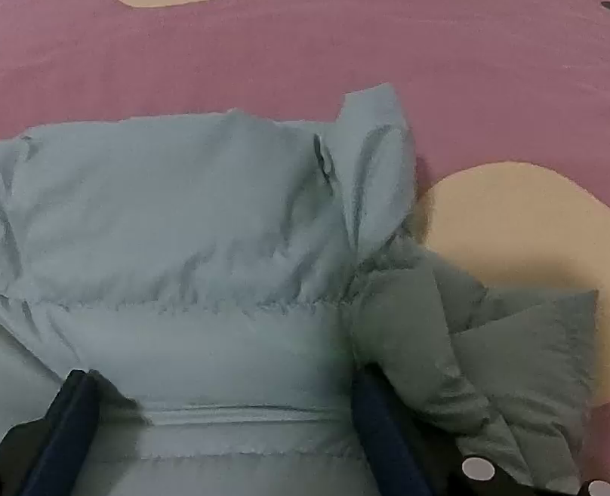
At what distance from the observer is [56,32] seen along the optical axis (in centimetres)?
24.5

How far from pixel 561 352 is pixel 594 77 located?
8.33 inches

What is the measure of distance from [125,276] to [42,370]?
1.37 inches

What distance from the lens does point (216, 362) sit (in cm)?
10.5

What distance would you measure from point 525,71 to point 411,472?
0.731ft

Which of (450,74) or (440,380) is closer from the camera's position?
(440,380)

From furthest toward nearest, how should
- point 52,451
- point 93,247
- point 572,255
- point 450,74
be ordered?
point 450,74 > point 572,255 > point 93,247 > point 52,451

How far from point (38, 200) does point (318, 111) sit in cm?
11.3

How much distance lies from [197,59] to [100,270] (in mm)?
140

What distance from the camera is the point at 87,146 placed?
121 mm

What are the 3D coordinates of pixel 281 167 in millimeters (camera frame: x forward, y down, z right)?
(121, -21, -6)

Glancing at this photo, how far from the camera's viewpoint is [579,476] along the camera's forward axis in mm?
88

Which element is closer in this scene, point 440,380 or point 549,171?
point 440,380

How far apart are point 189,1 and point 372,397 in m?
0.262

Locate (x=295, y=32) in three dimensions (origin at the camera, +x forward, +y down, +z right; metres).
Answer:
(0.228, -0.115, -0.002)

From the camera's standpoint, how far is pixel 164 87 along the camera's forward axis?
195 mm

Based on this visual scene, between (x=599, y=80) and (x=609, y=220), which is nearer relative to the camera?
(x=609, y=220)

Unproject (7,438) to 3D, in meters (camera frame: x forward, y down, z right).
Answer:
(0.071, 0.037, -0.057)

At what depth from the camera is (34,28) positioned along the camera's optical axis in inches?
9.99

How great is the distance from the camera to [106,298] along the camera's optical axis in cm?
11.2

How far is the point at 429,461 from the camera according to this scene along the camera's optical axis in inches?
2.99

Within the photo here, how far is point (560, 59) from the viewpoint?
23.6cm

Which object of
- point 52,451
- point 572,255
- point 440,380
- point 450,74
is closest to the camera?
point 52,451
